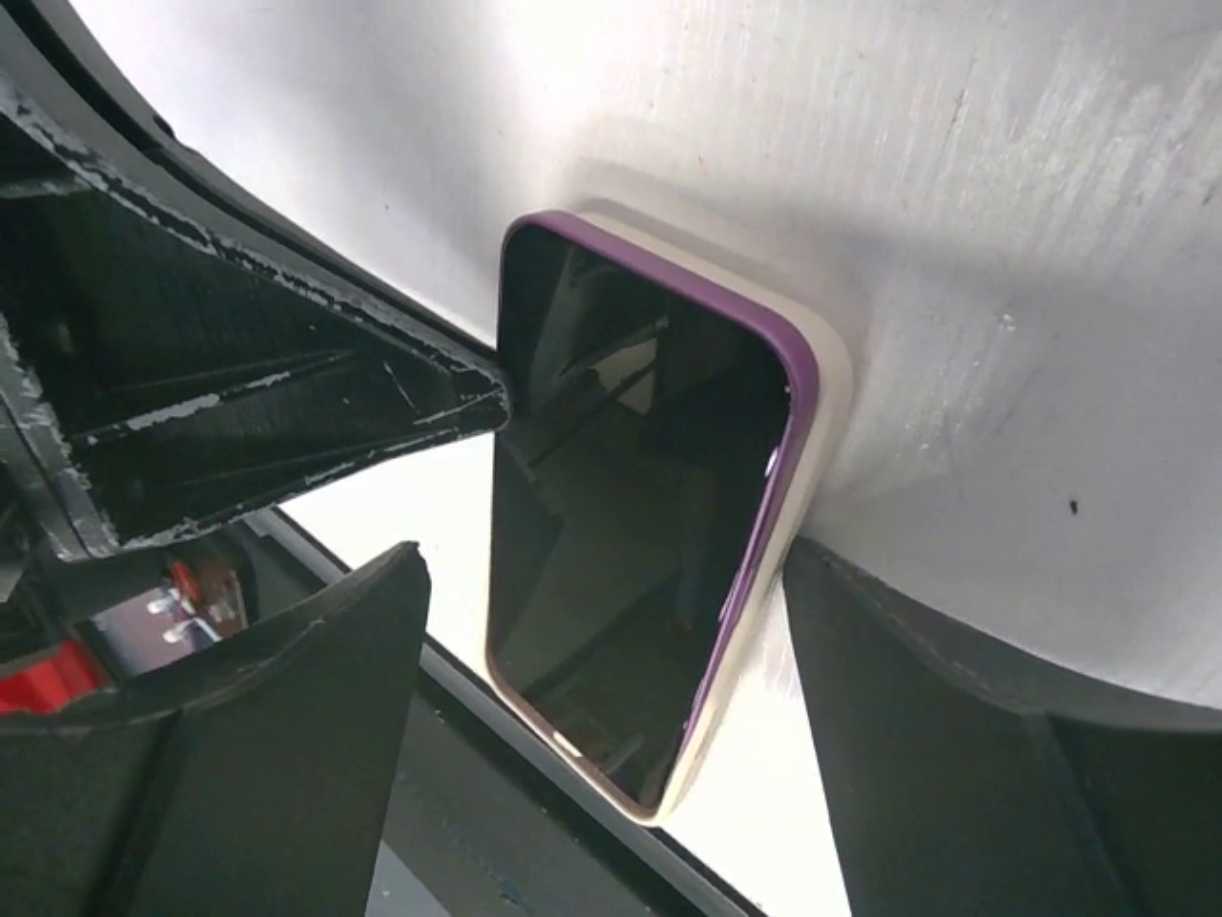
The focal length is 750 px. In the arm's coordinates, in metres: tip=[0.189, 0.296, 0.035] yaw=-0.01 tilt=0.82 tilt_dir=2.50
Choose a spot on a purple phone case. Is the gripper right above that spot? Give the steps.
Purple phone case: at (787, 342)
Spot straight below the gripper: (624, 545)
Offset right in the image ≈ 0.032 m
Offset up in the image ≈ 0.047 m
Image right, in the arm's axes = (cos(yaw), sin(yaw)) = (cos(-0.01), sin(-0.01)) = (1.000, -0.010)
Image up, in the arm's axes = (-sin(yaw), cos(yaw)) = (0.010, 1.000)
Move = offset right · image right + offset up · image up = 0.032 · (1.000, -0.010) + 0.047 · (0.010, 1.000) = (0.032, 0.047) m
Goal = tip + move = (0.189, 0.296) + (0.032, 0.047) = (0.221, 0.343) m
Length of the move = √(0.032² + 0.047²) = 0.057 m
Lined up (within 0.02 m)? 0.057 ≥ 0.02, so no
